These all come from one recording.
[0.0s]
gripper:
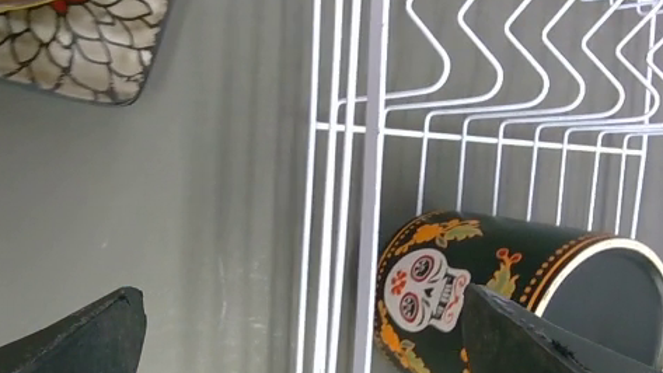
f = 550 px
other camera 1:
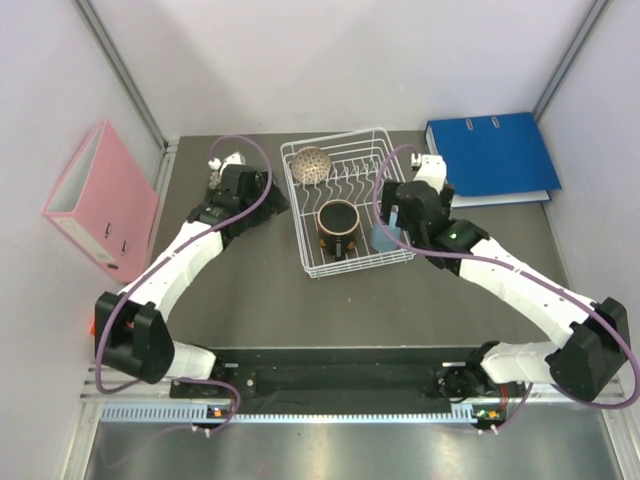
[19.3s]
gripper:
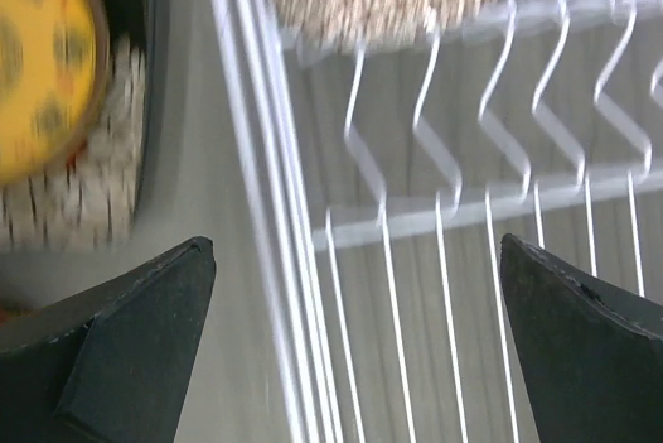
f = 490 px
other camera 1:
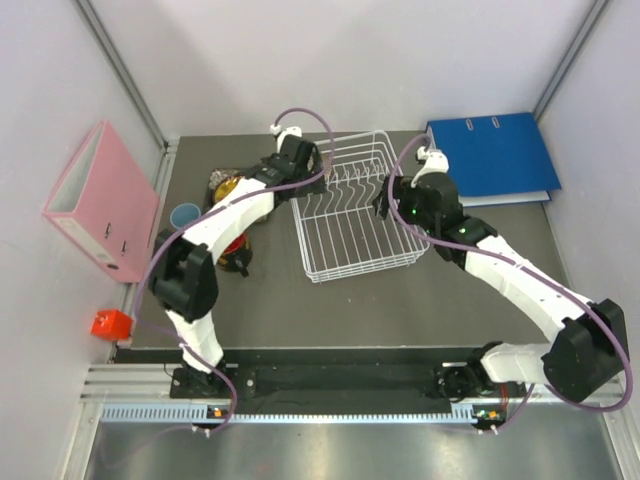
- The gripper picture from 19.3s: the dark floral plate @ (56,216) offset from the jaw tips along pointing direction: 2.9 inches
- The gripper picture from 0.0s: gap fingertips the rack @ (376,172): 3.0 inches
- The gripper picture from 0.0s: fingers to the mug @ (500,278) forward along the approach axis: 2.1 inches
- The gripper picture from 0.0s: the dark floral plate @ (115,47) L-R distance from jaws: Left 3.4 inches
